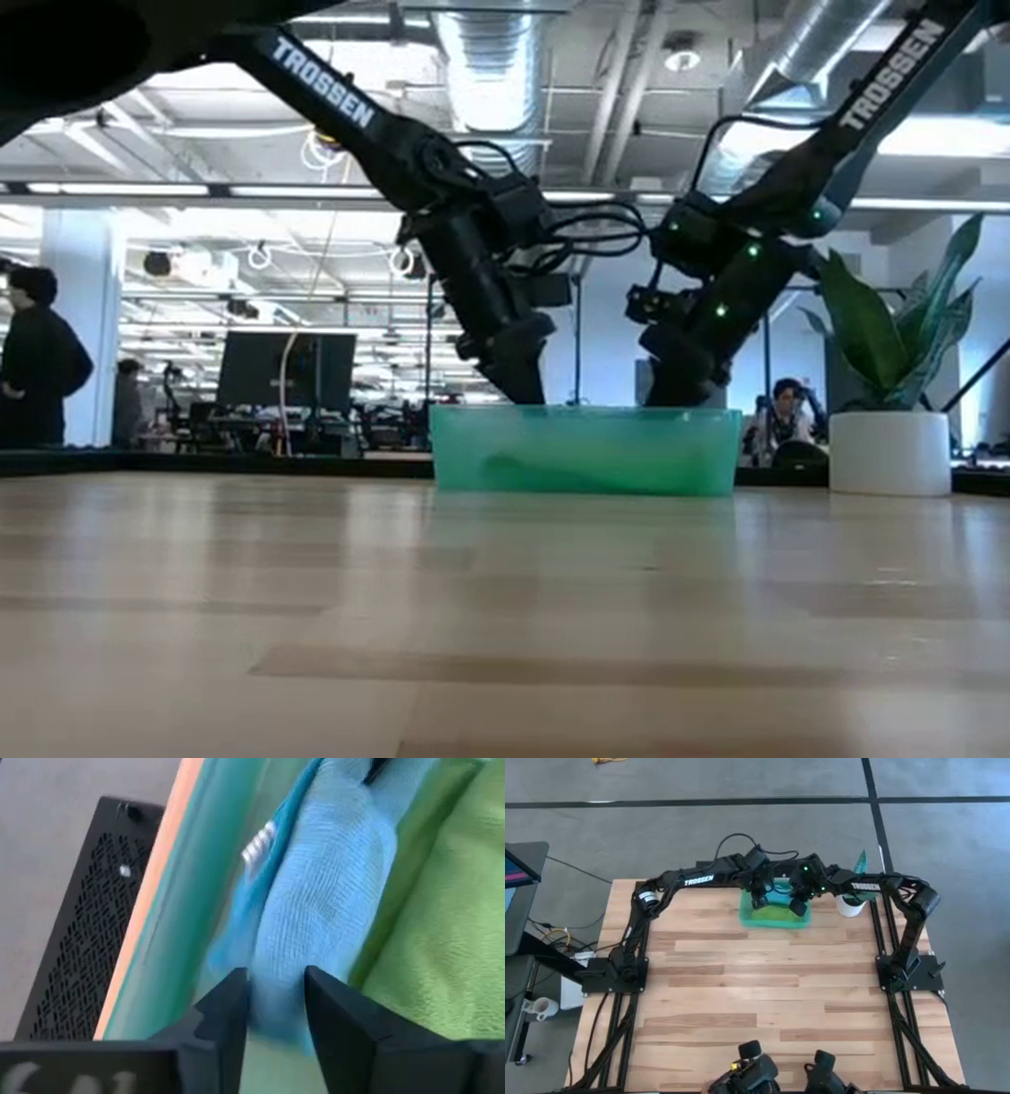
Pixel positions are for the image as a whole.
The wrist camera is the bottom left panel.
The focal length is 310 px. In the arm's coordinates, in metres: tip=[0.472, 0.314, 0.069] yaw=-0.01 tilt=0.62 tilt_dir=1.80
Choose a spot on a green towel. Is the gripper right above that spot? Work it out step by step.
Green towel: at (455, 916)
Spot straight below the gripper: (273, 980)
Offset right in the picture ~ 0.073 m
Offset up in the picture ~ 0.026 m
Picture right, in the arm's axes = (cos(yaw), sin(yaw)) = (cos(-0.01), sin(-0.01)) = (1.000, -0.010)
Picture up, in the arm's axes = (-sin(yaw), cos(yaw)) = (0.010, 1.000)
Move = offset right * picture right + offset up * picture up = 0.073 * (1.000, -0.010) + 0.026 * (0.010, 1.000) = (0.073, 0.025) m
Target = tip + move = (0.472, 0.314) + (0.073, 0.025) = (0.545, 0.339) m
Length of the move = sqrt(0.073**2 + 0.025**2) = 0.077 m
Lined up (within 0.02 m)? 0.077 >= 0.02, so no
